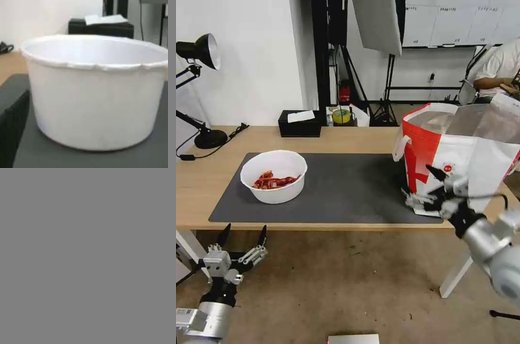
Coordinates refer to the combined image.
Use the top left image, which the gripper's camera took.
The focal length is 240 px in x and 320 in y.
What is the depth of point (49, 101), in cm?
30.8
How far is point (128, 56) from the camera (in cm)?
45.6
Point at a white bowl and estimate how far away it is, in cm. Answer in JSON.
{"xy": [96, 90], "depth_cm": 28.9}
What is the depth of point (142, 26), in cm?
299.6
